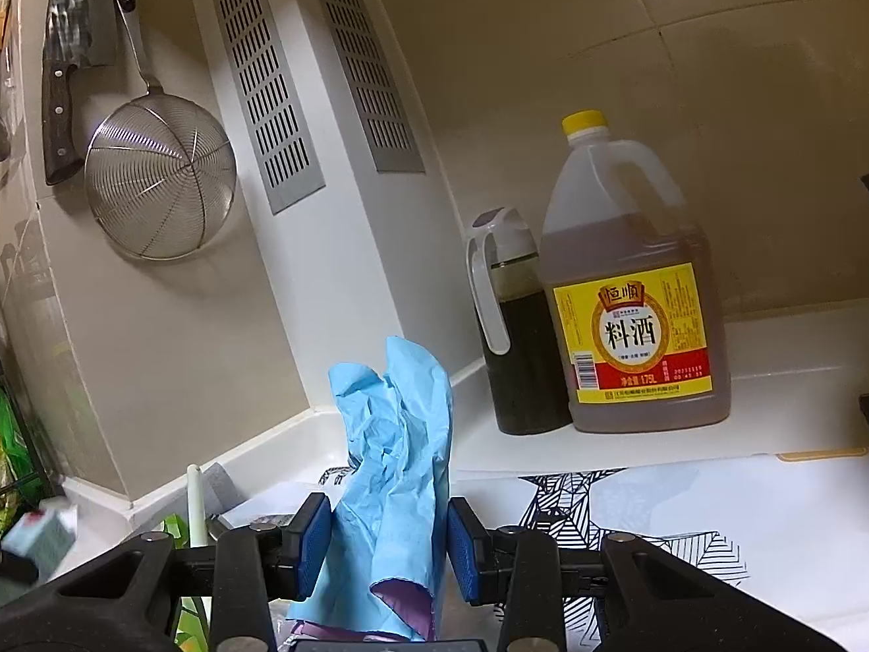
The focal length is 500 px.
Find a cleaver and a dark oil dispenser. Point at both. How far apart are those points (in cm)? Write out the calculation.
Cleaver: at (64, 62), depth ≈ 30.7 cm
Dark oil dispenser: at (516, 326), depth ≈ 40.3 cm
Offset in the image plane ≈ 47.7 cm
Depth offset = 40.3 − 30.7 = 9.6 cm
Straight-line distance = √(offset in the image plane² + depth offset²) = √(47.7² + 9.6²) = 48.7 cm
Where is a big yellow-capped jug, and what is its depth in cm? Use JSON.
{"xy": [634, 280], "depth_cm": 32.2}
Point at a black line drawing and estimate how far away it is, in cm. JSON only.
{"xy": [703, 550], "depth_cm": 18.2}
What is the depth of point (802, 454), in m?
0.19
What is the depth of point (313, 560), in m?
0.11
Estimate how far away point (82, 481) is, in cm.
49.5
